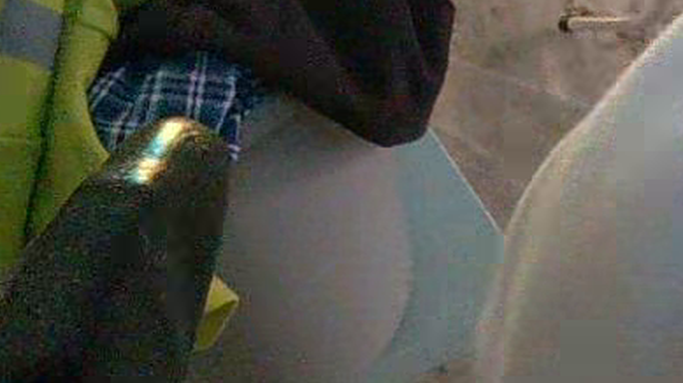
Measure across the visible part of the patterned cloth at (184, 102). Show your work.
Physical size ≈ 5.9 cm
Opposite edges: (88, 97), (253, 107)
Size in the image = sqrt((253 - 88)^2 + (107 - 97)^2) = 165 px
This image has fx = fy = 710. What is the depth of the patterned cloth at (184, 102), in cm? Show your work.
Depth = focal length * physical size / size in the image = 710 * 5.9 / 165 = 25.4 cm
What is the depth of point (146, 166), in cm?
8.0
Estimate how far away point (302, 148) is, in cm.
32.8
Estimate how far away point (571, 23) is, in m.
1.241
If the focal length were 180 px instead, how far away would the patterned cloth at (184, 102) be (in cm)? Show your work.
Depth = focal length * physical size / size in the image = 180 * 5.9 / 165 = 6.4 cm
